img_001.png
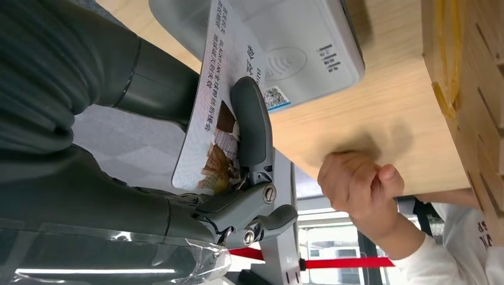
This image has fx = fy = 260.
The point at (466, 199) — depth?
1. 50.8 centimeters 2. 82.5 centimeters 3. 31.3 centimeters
1
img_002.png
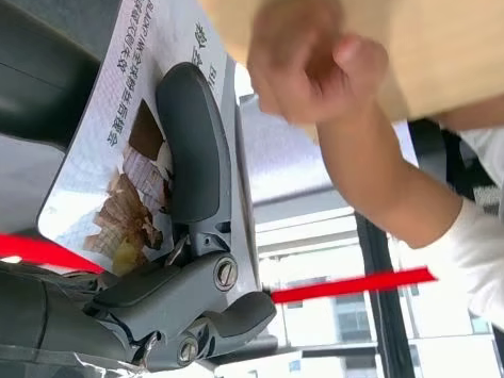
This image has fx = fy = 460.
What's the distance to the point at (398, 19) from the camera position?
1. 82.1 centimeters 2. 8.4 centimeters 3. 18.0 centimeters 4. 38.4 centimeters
4
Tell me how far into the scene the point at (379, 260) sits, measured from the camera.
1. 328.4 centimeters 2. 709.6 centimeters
1
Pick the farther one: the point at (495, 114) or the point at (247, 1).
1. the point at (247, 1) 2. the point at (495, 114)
2
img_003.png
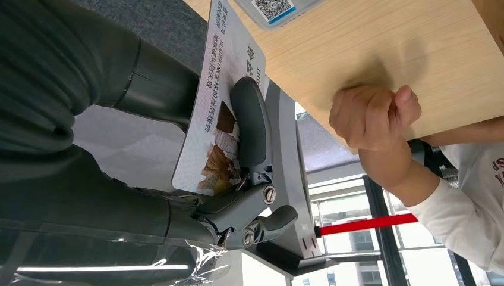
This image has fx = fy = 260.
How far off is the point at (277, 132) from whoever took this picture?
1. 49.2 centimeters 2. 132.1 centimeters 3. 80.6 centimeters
2
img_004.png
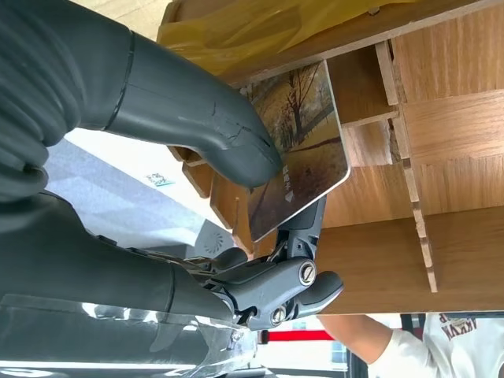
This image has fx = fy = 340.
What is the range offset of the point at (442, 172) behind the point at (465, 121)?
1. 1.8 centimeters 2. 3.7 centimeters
2
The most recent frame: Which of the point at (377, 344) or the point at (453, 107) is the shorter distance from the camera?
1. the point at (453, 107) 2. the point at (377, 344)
1
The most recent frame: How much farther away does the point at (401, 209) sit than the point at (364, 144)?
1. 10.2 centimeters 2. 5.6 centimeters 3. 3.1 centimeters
2
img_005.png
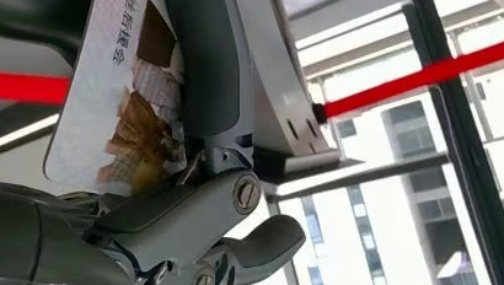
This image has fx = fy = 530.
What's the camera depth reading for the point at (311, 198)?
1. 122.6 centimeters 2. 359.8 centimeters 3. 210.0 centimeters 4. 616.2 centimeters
2
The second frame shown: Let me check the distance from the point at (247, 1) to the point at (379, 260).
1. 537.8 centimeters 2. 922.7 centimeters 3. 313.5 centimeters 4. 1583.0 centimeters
3
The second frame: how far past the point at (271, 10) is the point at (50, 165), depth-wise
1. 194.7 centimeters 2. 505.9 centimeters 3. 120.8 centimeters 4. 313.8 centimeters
1
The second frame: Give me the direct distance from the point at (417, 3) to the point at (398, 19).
1.9 centimeters.
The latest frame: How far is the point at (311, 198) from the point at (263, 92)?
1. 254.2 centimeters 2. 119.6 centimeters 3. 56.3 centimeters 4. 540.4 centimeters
1
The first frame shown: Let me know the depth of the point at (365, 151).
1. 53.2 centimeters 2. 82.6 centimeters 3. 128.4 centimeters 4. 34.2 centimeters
4
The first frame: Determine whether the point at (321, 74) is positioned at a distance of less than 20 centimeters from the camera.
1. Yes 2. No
1
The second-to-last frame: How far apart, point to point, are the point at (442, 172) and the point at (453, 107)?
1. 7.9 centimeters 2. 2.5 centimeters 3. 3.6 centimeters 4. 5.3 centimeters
4
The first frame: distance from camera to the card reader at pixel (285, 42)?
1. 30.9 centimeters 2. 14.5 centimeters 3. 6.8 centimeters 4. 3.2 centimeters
2
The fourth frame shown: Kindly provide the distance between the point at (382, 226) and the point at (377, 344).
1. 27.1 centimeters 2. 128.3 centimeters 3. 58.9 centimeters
3
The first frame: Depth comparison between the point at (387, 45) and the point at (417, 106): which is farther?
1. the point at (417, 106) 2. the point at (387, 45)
1
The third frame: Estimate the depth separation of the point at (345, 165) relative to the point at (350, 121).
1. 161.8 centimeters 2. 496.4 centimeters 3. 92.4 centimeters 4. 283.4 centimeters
4
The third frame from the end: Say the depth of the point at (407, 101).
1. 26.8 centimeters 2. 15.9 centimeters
1
